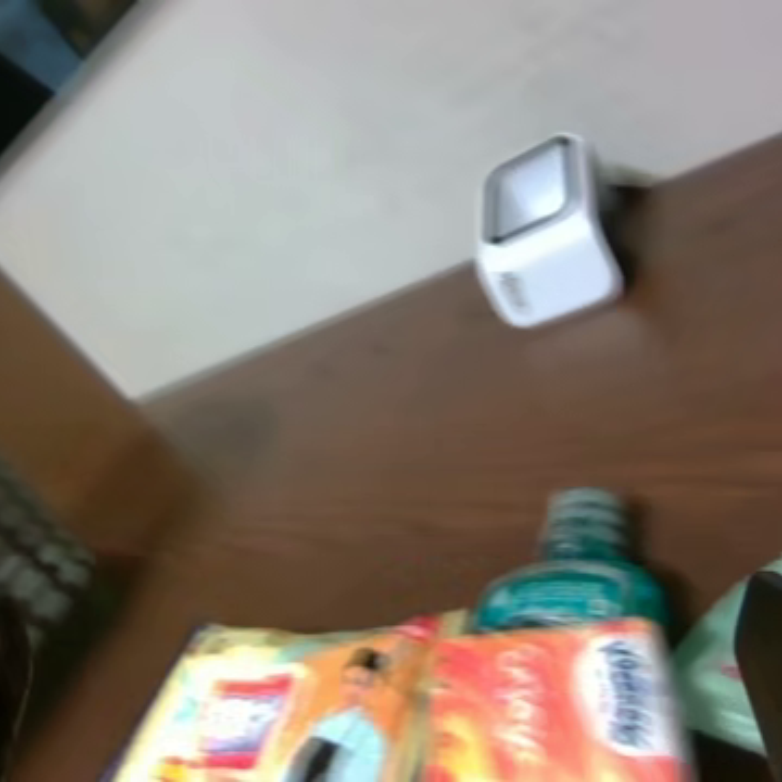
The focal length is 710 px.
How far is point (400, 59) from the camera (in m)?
0.581
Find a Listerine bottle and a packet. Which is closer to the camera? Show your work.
Listerine bottle: pixel (587, 585), depth ≈ 26.4 cm
Packet: pixel (555, 709), depth ≈ 20.7 cm
Compare the depths: 20.7 < 26.4
Closer to the camera: packet
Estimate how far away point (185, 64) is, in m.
0.669
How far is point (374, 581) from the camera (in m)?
0.407
